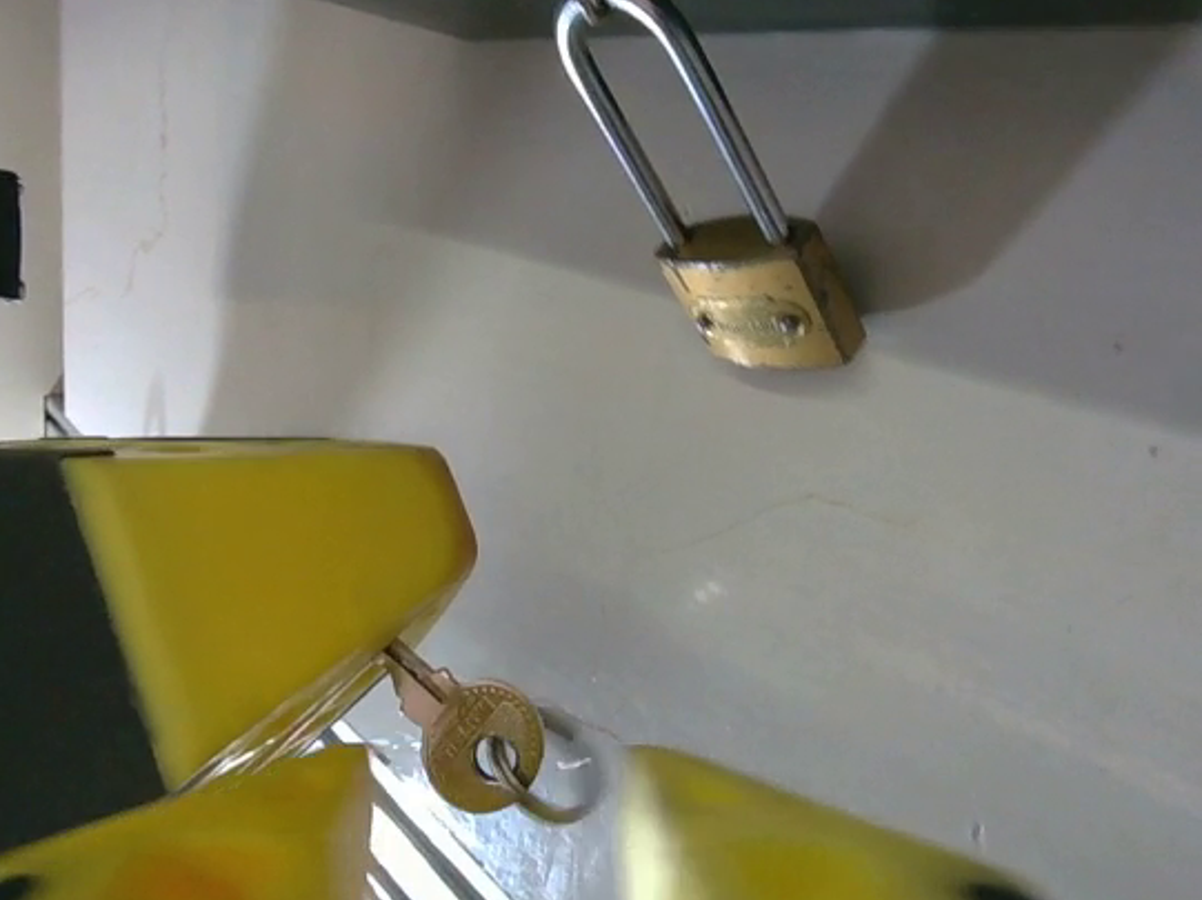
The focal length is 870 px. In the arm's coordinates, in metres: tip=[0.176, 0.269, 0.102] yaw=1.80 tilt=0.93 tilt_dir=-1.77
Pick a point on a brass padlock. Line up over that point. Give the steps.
Brass padlock: pixel (760, 296)
Where the gripper would land: (906, 628)
Offset right in the image ≈ -0.018 m
Offset up in the image ≈ 0.056 m
Image right, in the arm's axes = (cos(yaw), sin(yaw)) = (cos(1.80), sin(1.80)) = (-0.227, 0.974)
Image up, in the arm's axes = (-sin(yaw), cos(yaw)) = (-0.974, -0.227)
Move = offset right × image right + offset up × image up = -0.018 × (-0.227, 0.974) + 0.056 × (-0.974, -0.227) = (-0.050, -0.030) m
New position = tip + move = (0.176, 0.269) + (-0.050, -0.030) = (0.126, 0.239) m
Length of the move = √((-0.050)² + (-0.030)²) = 0.058 m
Lined up before moving (within 0.02 m)? 0.058 ≥ 0.02, so no
